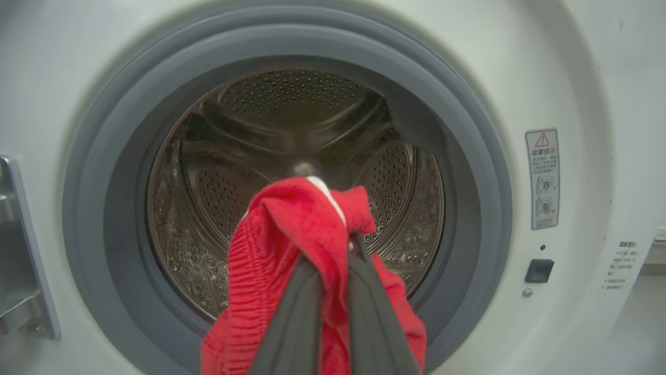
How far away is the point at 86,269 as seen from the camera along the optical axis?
0.19 meters

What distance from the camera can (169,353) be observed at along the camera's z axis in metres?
0.23
